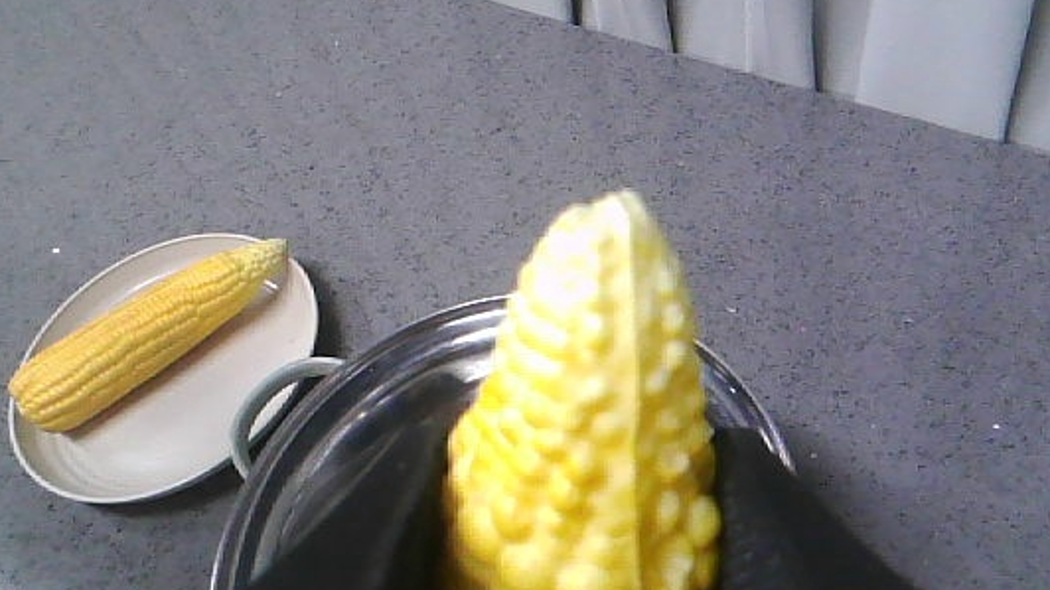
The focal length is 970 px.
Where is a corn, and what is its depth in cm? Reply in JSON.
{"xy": [83, 373], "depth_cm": 58.5}
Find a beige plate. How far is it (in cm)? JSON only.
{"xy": [162, 439], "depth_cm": 59.2}
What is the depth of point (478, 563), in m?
0.104
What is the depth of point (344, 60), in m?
0.807
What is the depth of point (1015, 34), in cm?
56.6
